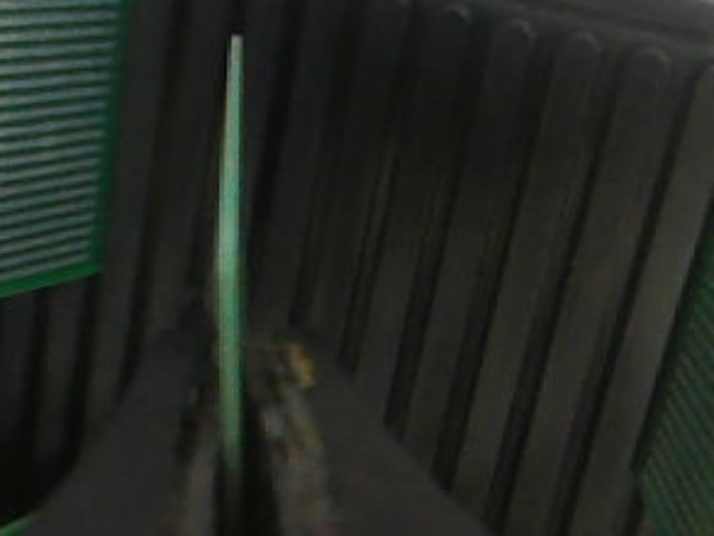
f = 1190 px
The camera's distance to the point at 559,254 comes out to 18.2 centimeters.
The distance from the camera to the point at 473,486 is 19.5 centimeters.
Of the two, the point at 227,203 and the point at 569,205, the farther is the point at 569,205.
